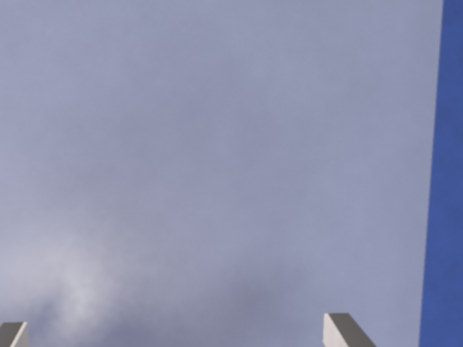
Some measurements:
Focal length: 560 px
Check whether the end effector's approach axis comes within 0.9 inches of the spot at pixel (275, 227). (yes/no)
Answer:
No
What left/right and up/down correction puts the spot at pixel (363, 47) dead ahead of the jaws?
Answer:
4.1 inches to the right and 3.3 inches up
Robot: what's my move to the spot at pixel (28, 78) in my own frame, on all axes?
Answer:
2.8 inches to the left, 2.8 inches up and 5.0 inches forward
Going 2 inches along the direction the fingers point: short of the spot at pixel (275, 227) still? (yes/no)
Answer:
Yes
